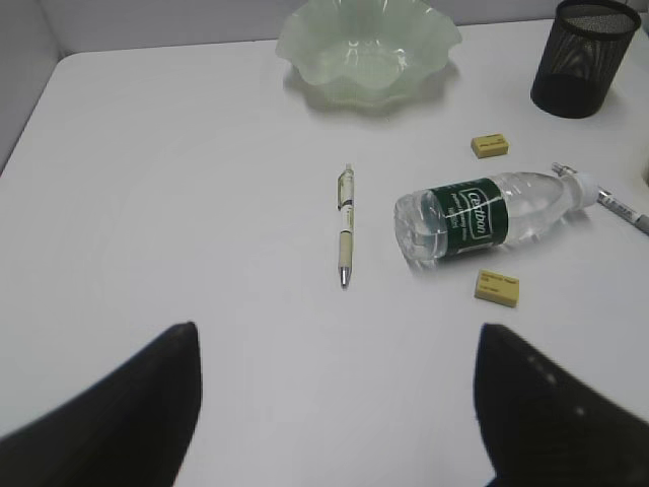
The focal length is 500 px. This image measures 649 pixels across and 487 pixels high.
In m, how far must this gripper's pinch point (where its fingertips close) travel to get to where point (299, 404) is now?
0.252

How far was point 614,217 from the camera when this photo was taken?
1.518ft

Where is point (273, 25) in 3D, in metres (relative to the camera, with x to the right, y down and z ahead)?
(-0.070, -0.272, 0.684)

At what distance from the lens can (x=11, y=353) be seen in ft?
1.267

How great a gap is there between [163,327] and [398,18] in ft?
1.589

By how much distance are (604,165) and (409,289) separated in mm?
259

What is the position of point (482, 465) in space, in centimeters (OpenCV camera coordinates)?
(10.1, 15.5, 32.5)

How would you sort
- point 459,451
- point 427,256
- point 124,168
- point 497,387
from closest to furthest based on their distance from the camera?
point 497,387, point 459,451, point 427,256, point 124,168

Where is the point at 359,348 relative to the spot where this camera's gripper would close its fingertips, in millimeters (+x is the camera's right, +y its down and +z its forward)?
(24, 62, 261)

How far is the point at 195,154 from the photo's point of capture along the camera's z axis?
1.772 ft

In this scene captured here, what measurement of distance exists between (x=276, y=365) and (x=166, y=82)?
420mm

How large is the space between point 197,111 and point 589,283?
45.0 cm

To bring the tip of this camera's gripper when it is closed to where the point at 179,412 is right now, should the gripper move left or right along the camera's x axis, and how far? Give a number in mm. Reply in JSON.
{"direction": "left", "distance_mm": 33}

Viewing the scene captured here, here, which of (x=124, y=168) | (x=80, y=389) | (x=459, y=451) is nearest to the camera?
(x=459, y=451)

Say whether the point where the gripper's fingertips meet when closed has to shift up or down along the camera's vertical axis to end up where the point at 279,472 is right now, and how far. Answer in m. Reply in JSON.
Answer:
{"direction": "down", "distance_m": 0.128}

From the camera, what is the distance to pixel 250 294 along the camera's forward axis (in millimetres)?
417

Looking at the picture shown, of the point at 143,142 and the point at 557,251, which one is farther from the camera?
the point at 143,142

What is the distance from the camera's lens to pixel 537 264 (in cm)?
43.1

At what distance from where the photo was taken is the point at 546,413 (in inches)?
3.35

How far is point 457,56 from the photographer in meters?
0.656

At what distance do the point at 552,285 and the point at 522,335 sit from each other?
5.8cm

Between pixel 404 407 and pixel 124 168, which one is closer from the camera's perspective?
pixel 404 407

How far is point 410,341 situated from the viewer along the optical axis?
0.384 m

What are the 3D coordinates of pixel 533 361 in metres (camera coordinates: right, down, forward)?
(0.040, 0.026, 0.097)

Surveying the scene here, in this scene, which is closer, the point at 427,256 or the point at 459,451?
the point at 459,451

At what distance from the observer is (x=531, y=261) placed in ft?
1.418

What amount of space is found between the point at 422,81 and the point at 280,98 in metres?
0.176
